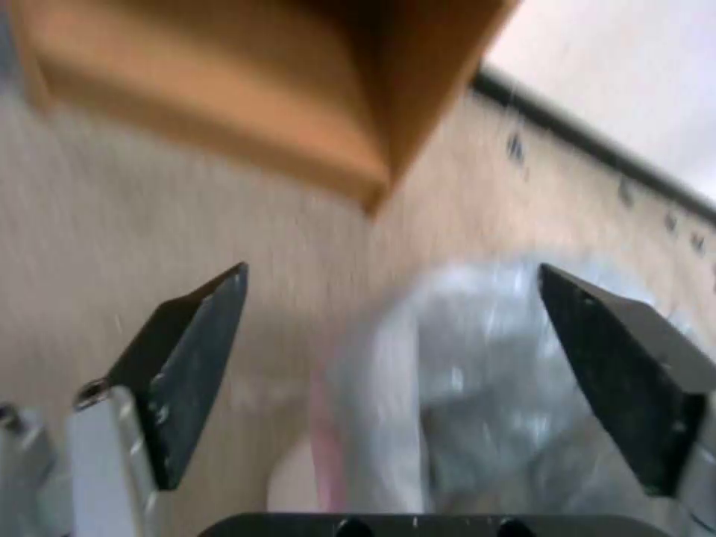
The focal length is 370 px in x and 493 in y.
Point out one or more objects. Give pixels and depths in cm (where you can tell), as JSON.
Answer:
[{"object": "blurred bag", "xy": [478, 372]}, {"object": "table", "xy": [299, 96], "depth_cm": 44.1}]

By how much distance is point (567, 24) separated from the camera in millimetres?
719

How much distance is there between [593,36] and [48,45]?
35.04 inches

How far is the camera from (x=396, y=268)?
0.50m

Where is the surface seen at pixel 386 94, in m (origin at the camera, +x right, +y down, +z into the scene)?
(0.039, -0.182, 0.507)

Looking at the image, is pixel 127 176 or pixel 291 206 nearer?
pixel 127 176

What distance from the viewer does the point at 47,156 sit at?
35.8 centimetres

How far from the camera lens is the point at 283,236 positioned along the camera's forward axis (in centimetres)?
44.1

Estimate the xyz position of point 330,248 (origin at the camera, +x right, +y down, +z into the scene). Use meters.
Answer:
(-0.036, -0.019, 0.462)

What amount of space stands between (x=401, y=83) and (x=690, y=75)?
31.45 inches

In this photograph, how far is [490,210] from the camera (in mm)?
660

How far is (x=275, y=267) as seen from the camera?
1.388 ft

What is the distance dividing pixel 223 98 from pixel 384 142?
0.663 feet

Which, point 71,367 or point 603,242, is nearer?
point 71,367

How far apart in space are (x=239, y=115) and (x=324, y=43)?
168 millimetres

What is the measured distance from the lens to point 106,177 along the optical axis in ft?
1.23

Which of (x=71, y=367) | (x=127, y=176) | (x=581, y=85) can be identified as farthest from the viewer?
(x=581, y=85)

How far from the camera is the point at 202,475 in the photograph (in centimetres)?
31.7
